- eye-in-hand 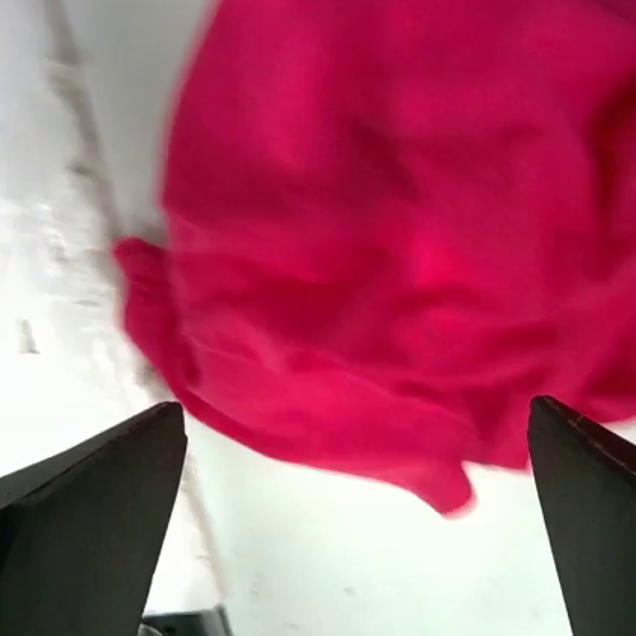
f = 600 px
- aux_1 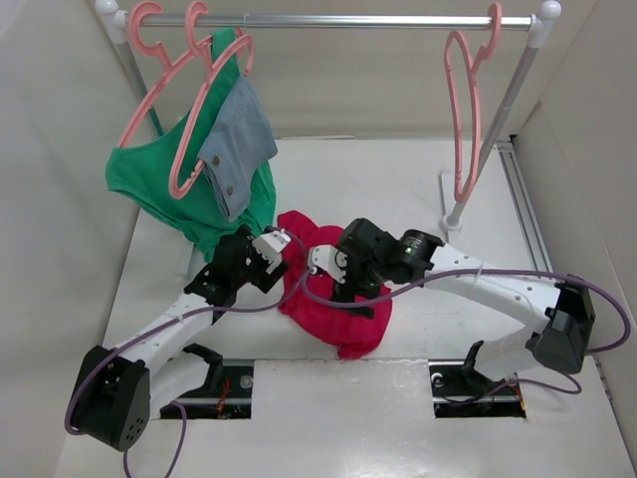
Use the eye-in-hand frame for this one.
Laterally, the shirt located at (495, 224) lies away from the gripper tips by 2.0 inches right.
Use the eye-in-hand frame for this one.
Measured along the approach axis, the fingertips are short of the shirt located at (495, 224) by 3.7 inches.
